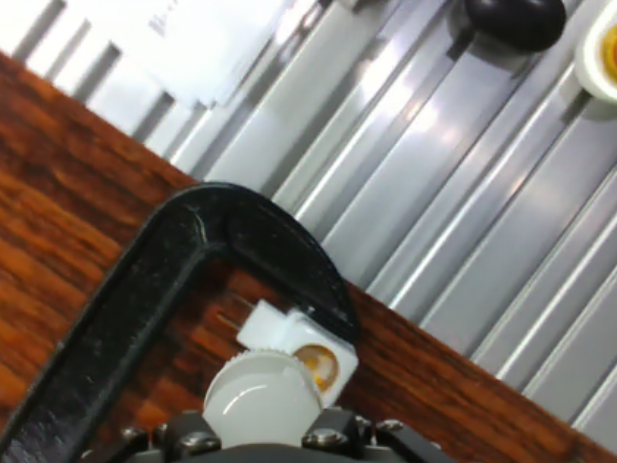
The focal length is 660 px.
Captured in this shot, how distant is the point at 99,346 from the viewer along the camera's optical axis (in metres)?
0.377

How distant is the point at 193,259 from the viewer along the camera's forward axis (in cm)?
38.0

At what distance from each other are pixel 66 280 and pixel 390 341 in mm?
197

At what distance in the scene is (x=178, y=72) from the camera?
1.263ft

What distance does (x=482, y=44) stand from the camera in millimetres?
407

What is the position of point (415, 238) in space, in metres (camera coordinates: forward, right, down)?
(0.408, 0.065, 0.005)

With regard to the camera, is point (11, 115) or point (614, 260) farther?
point (614, 260)

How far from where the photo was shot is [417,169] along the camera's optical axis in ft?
1.335

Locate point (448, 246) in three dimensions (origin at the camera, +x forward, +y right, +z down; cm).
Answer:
(41.1, 8.6, 0.9)

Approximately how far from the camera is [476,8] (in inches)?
15.29

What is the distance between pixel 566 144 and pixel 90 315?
0.303m

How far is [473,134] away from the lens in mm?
410

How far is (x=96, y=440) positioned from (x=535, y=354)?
273mm

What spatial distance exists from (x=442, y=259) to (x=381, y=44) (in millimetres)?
135

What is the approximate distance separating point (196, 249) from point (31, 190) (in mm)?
102

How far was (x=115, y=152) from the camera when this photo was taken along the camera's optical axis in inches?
15.10

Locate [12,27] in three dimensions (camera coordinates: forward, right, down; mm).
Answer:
(374, -169, -116)

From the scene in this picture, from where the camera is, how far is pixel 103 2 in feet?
1.240

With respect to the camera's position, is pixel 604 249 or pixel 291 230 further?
pixel 604 249
